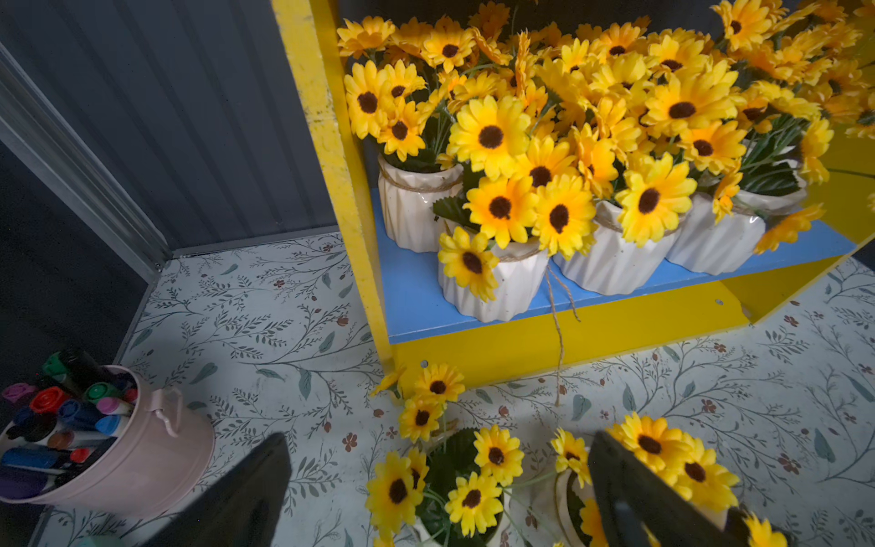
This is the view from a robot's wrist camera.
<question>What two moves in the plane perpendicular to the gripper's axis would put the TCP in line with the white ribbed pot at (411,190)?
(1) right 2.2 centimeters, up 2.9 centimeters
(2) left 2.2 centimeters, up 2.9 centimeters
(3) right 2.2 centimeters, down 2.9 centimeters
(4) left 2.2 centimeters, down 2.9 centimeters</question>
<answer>(2) left 2.2 centimeters, up 2.9 centimeters</answer>
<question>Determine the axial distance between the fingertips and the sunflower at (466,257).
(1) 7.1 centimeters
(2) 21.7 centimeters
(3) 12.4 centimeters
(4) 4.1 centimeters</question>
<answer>(1) 7.1 centimeters</answer>
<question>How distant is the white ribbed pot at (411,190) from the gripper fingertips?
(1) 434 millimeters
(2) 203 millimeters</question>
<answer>(2) 203 millimeters</answer>
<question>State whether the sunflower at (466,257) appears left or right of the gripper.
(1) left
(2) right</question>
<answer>(2) right</answer>
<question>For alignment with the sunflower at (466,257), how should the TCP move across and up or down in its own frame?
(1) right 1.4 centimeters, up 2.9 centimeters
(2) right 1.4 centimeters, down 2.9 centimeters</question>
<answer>(1) right 1.4 centimeters, up 2.9 centimeters</answer>
